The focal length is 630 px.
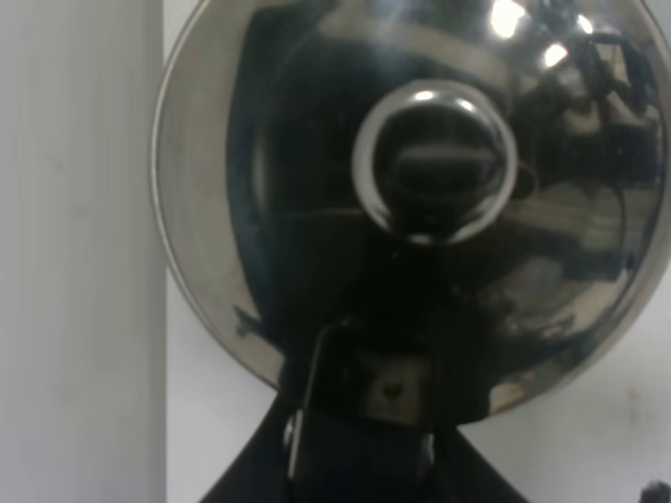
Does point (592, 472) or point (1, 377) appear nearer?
point (592, 472)

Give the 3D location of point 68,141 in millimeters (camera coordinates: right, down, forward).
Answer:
(-117, -49, 276)

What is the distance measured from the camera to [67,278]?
28.6 centimetres

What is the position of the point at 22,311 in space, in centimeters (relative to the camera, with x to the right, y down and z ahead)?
(-13.4, 2.4, 27.0)

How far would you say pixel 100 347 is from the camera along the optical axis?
28.3cm

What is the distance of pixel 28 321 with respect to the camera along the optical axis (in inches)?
10.74

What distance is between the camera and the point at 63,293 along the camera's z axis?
0.936 ft

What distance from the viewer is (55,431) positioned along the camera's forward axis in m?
0.288

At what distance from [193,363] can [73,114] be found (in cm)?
11.9

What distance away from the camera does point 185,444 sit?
26.0cm

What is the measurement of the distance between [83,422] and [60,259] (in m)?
0.074

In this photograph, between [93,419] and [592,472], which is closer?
[592,472]

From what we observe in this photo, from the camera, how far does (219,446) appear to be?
25.2cm

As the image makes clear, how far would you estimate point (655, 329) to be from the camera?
6.49 inches

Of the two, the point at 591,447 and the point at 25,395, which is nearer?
the point at 591,447

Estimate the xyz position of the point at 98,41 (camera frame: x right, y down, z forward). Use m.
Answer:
(-0.102, -0.090, 0.271)

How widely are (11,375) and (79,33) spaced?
0.147 metres

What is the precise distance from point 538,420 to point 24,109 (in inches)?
8.98

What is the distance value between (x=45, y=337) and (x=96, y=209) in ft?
0.200

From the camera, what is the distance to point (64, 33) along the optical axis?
271 mm
